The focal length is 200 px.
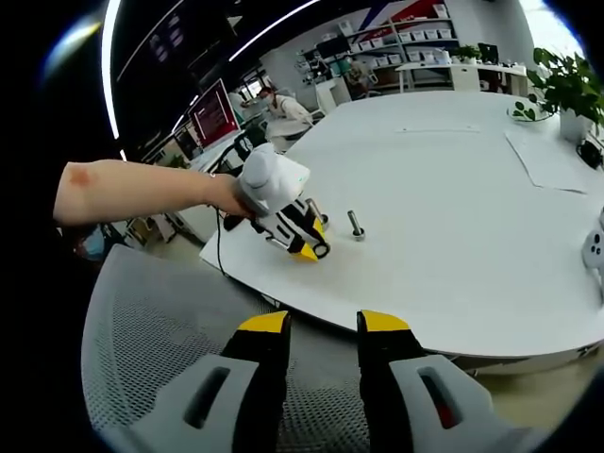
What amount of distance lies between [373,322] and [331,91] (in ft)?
14.66

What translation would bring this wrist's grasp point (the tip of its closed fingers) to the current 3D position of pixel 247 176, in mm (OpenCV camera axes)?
(-84, -107, 72)

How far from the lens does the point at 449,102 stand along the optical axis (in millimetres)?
600

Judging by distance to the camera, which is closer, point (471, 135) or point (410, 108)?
point (471, 135)

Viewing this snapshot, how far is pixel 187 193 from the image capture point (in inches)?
9.32

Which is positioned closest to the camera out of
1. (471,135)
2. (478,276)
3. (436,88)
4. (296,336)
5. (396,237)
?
(478,276)

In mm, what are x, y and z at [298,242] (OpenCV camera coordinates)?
(-27, 25, 303)

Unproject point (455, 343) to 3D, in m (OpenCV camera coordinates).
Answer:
(0.162, 0.138, 0.159)

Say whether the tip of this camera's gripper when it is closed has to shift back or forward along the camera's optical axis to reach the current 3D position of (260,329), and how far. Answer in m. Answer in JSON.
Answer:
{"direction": "back", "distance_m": 0.043}

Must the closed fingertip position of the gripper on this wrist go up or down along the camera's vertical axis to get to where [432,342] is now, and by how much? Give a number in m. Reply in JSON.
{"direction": "down", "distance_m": 0.082}

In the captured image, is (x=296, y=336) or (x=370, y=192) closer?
(x=296, y=336)

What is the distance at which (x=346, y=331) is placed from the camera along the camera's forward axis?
242mm

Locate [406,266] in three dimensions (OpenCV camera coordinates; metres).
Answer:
(0.129, 0.059, 0.263)

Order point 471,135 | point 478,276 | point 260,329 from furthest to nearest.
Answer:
point 471,135, point 478,276, point 260,329

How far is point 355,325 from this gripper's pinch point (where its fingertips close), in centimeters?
13.8

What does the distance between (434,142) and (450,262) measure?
0.37 metres

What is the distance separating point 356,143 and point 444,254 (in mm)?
470

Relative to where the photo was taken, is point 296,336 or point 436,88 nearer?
point 296,336

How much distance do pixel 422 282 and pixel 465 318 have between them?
0.269ft

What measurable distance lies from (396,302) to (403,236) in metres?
0.11

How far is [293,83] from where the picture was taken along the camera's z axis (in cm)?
404.2

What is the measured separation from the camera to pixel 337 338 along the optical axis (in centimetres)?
24.1

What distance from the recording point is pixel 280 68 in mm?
3815

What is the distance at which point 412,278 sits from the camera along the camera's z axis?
246mm

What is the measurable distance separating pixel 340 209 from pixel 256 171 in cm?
24.1

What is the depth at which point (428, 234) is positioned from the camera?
0.917 ft

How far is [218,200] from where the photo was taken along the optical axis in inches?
9.93
